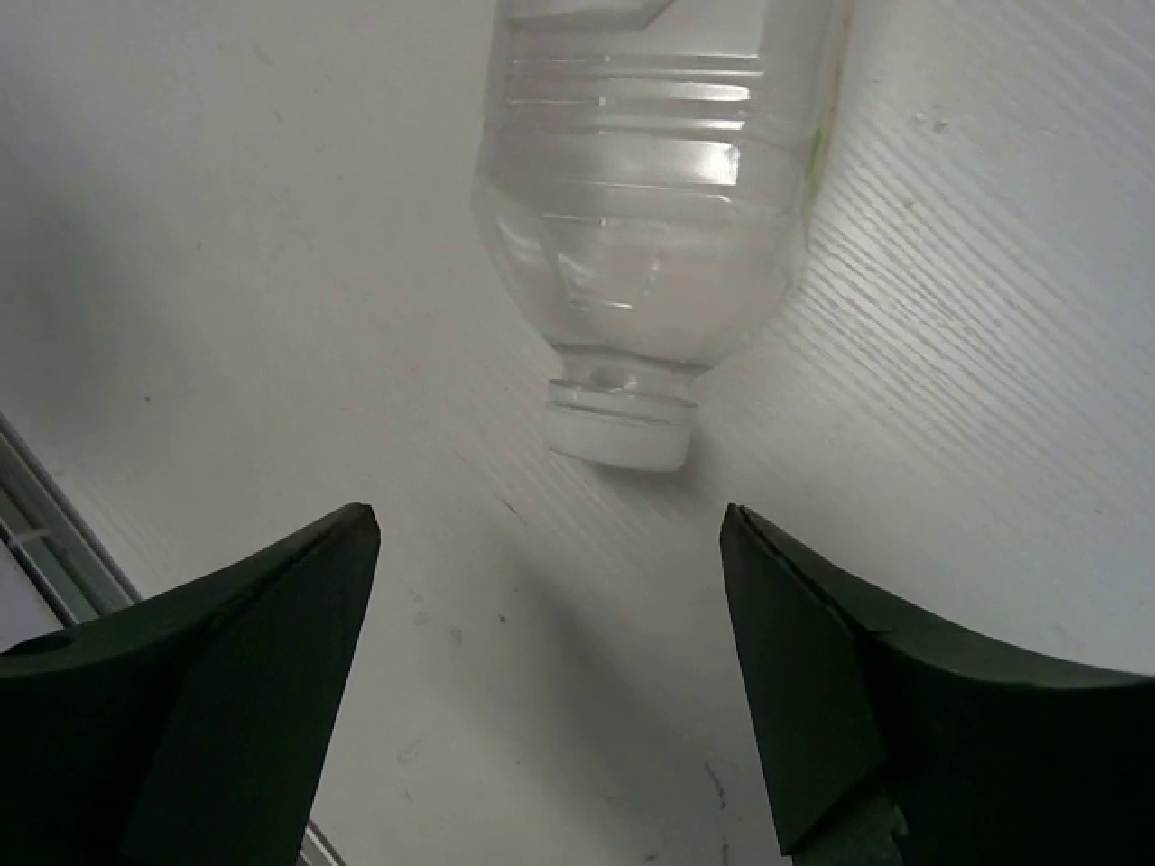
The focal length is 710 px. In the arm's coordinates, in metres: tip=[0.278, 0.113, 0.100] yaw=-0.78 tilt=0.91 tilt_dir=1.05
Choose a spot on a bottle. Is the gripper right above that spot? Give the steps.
Bottle: pixel (708, 139)
Spot straight below the gripper: (641, 490)
Error right in the picture: about 0.029 m
Error up in the picture: about 0.087 m
Picture right, in the arm's axes = (cos(yaw), sin(yaw)) = (cos(-0.78), sin(-0.78)) = (0.711, -0.703)
Picture up, in the arm's axes = (-sin(yaw), cos(yaw)) = (0.703, 0.711)
Move = error right * picture right + error up * picture up = 0.029 * (0.711, -0.703) + 0.087 * (0.703, 0.711) = (0.082, 0.041) m
New position = tip + move = (0.278, 0.113) + (0.082, 0.041) = (0.360, 0.154) m
Length of the move = sqrt(0.082^2 + 0.041^2) = 0.092 m
Lined up (within 0.02 m)? 0.092 >= 0.02, so no
